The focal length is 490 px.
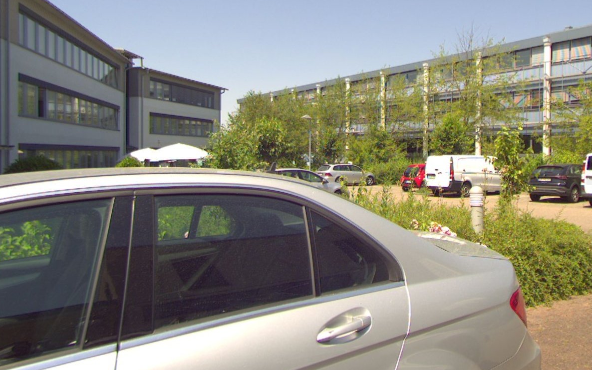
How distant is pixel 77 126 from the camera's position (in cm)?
3156

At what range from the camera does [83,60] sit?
32763 millimetres

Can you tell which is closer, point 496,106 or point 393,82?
point 496,106

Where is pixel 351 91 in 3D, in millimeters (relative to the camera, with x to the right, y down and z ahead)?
(5166, -8453, 45529)

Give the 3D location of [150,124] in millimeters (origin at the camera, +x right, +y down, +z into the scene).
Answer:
(-13847, -5620, 47135)

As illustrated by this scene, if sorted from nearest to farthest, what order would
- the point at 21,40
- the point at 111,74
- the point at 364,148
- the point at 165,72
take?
the point at 21,40 < the point at 111,74 < the point at 364,148 < the point at 165,72

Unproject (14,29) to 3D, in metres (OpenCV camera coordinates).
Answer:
(-13.20, -7.02, 23.11)

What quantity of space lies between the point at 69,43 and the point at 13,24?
24.4 ft

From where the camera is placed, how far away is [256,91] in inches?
1929

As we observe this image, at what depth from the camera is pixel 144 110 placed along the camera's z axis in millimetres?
45737

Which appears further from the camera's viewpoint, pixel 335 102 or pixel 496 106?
pixel 335 102

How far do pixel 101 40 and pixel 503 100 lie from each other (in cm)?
3054

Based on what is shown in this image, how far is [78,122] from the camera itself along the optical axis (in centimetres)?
3160

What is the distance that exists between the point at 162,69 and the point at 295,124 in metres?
13.9

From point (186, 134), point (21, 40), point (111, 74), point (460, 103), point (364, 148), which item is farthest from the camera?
point (186, 134)

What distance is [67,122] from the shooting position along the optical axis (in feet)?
97.7

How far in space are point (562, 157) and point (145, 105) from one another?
116 ft

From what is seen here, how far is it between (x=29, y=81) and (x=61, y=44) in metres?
4.93

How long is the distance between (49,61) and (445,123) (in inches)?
854

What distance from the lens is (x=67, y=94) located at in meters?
30.4

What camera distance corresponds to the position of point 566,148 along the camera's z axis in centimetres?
2415

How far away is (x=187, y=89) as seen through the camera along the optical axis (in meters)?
52.7

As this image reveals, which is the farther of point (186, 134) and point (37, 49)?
point (186, 134)
